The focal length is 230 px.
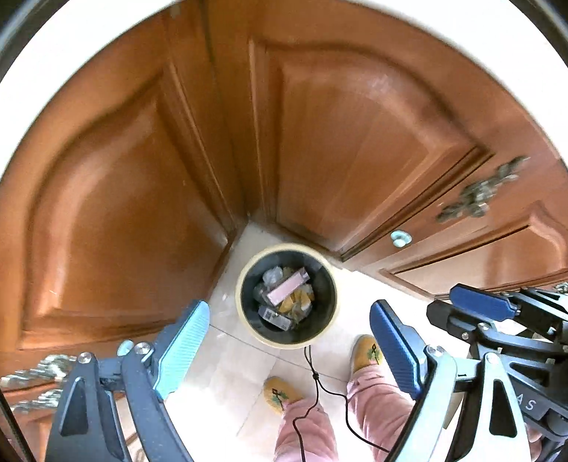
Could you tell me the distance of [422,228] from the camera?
351 mm

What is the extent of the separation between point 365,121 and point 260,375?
2.300 feet

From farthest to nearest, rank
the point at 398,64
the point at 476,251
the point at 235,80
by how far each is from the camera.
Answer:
the point at 476,251 → the point at 235,80 → the point at 398,64

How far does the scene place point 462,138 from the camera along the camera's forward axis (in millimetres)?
166

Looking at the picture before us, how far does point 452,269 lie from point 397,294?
0.324 meters

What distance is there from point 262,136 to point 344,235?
1.067ft

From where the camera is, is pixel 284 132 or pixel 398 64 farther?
pixel 284 132

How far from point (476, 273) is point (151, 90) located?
0.605 meters

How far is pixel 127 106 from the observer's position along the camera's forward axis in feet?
0.392

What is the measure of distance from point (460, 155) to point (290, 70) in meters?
0.210

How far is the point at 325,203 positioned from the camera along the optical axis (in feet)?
1.525

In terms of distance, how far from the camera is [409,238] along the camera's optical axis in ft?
1.313

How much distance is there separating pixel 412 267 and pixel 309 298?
305mm

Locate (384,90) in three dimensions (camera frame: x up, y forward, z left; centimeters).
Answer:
(13.9, 17.8, -9.7)

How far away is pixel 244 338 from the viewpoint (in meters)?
0.633

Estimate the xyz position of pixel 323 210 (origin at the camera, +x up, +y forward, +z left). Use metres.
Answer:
(0.045, 0.498, -0.087)

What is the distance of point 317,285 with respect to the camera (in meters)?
0.643

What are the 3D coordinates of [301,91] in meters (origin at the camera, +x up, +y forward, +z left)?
(0.163, 0.230, -0.020)

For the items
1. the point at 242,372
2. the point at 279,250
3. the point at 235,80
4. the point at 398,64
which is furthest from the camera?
the point at 242,372

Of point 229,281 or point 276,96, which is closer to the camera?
point 276,96

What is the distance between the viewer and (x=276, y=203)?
0.578m

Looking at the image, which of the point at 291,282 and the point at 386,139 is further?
the point at 291,282

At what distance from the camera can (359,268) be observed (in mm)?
691
